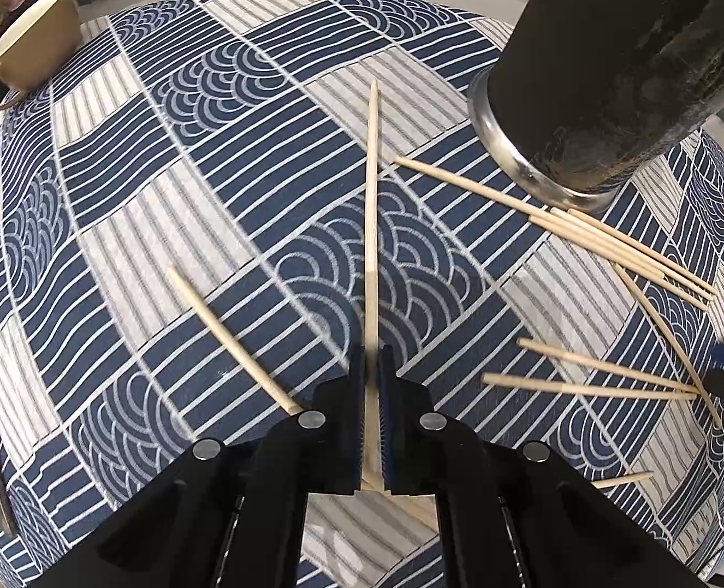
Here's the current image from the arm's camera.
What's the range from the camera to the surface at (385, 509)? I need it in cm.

12.4 cm

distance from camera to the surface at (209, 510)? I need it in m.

0.052 m

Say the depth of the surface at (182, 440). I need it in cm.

12.2 cm

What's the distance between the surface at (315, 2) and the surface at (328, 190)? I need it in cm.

17.5 cm

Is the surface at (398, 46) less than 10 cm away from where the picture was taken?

no

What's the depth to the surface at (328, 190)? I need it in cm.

15.0 cm

